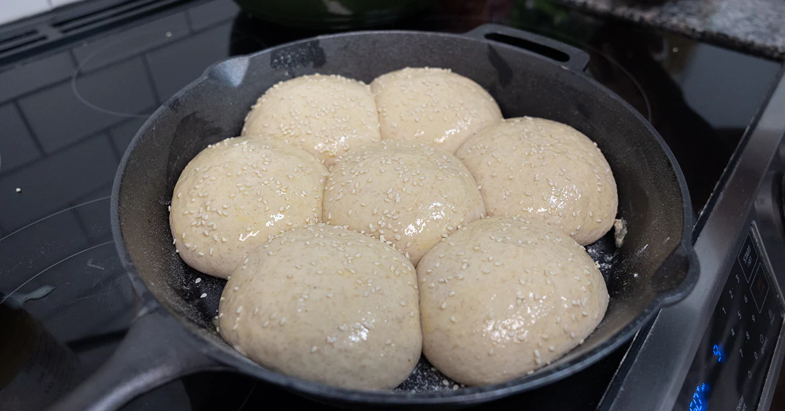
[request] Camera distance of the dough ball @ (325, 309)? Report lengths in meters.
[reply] 0.301 m.
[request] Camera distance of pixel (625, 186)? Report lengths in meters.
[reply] 0.406 m.
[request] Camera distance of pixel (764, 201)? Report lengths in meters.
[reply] 0.382 m.
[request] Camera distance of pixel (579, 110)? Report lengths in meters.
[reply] 0.435 m.
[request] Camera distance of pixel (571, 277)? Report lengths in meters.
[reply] 0.323 m.
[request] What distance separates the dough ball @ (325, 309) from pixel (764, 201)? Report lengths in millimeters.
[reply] 287 mm.
